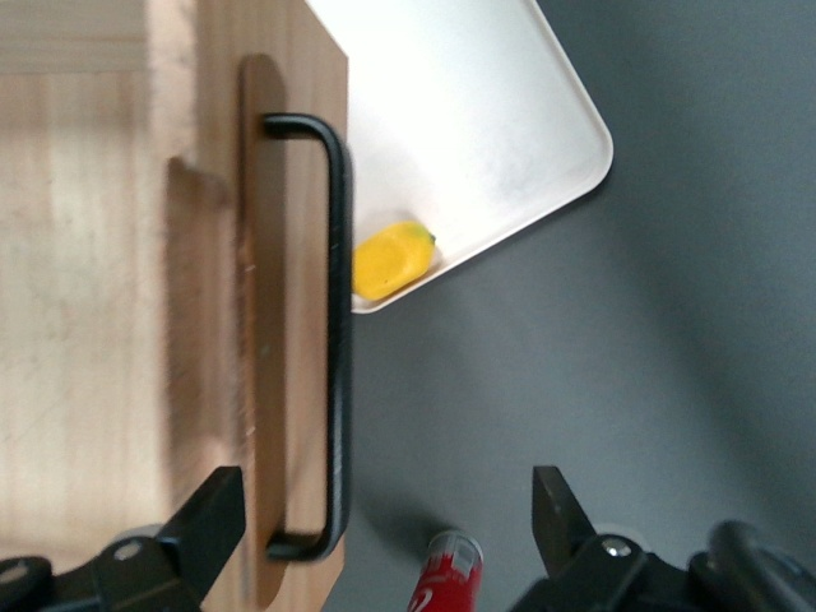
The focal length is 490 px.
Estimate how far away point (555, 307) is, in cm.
41.3
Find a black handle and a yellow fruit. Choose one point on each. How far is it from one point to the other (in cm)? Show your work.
Black handle: pixel (287, 547), depth ≈ 18.5 cm
Yellow fruit: pixel (398, 254), depth ≈ 39.3 cm
Offset across the image ≈ 13.8 cm
Depth offset = 39.3 - 18.5 = 20.8 cm
Distance = √(offset across the image² + depth offset²) = √(13.8² + 20.8²) = 25.0 cm
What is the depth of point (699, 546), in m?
0.409
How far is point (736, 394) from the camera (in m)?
0.390
